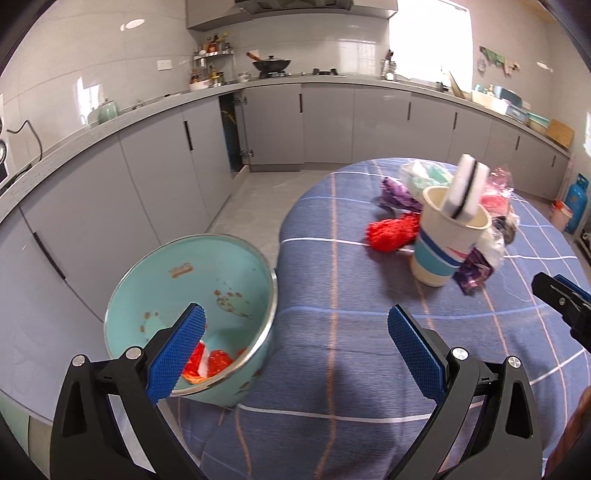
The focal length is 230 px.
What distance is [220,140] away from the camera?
118.6cm

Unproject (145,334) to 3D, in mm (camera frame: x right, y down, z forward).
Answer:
(-220, 134, 262)

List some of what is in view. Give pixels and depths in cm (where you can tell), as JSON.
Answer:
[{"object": "blue checked table", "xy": [332, 369], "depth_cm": 14.1}, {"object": "striped paper cup", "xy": [443, 244], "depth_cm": 16.6}, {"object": "red mesh", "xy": [392, 233]}, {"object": "teal bowl", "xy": [207, 273], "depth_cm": 33.5}]

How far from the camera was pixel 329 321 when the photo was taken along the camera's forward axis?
0.565 ft

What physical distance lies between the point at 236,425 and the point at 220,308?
0.829 ft

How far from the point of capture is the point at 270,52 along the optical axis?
5.045 ft

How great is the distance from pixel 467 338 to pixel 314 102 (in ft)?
5.471

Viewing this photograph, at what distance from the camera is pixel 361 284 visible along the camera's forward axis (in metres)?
0.202

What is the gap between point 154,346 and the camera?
67mm

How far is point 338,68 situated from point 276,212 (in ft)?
4.932

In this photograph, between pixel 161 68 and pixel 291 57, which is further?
pixel 291 57

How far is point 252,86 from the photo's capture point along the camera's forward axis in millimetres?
1354

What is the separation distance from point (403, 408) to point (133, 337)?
0.313 m

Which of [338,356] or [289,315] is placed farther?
[289,315]

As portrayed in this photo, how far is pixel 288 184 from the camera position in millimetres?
1647

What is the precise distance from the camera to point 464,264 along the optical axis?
199mm

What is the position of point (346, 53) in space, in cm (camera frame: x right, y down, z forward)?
(45.7, -170.3, 149.1)

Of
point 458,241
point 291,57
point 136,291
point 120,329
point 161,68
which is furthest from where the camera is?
point 291,57
